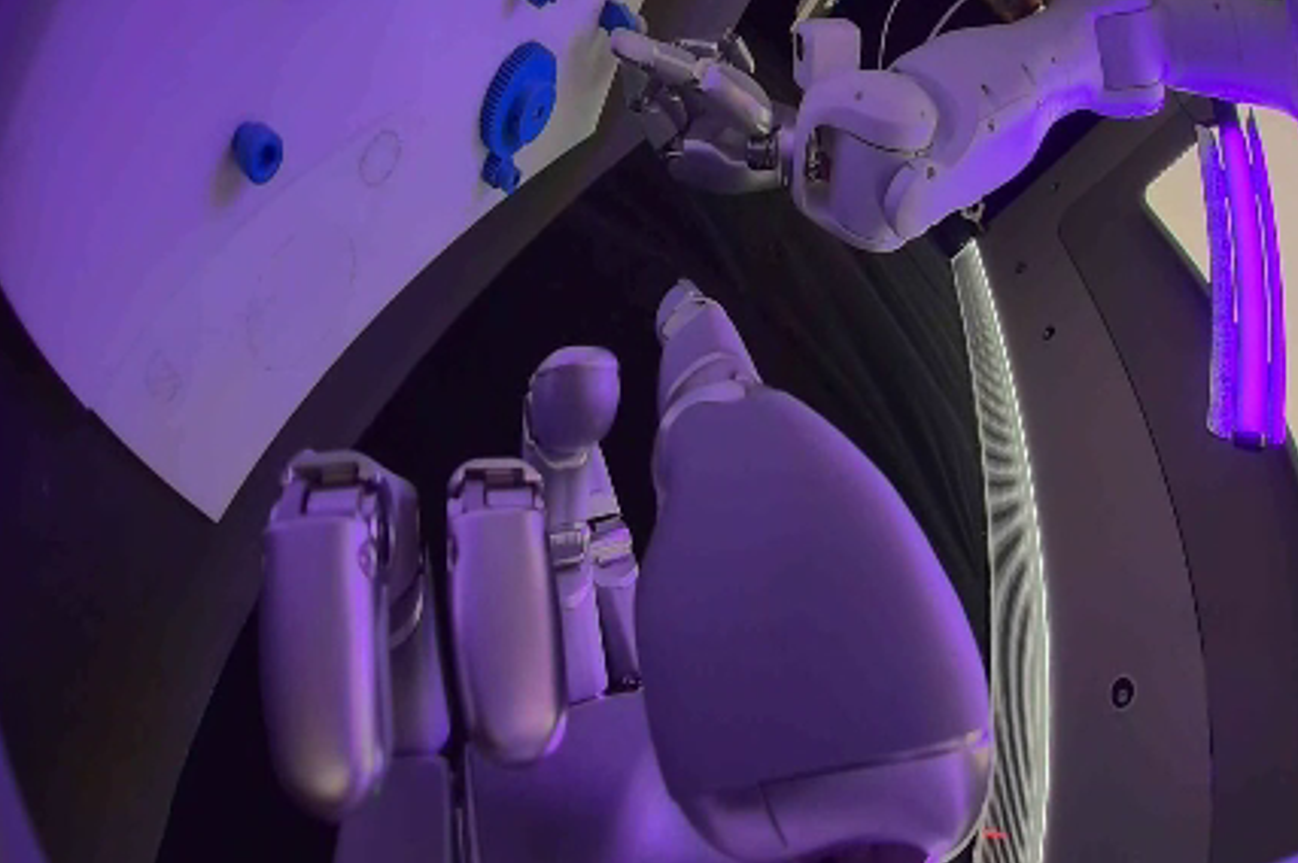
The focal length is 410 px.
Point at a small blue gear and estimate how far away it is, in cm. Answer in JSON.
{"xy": [518, 101], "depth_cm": 19.1}
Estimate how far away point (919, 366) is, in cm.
140.0
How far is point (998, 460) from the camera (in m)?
1.457
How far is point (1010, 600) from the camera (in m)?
1.141
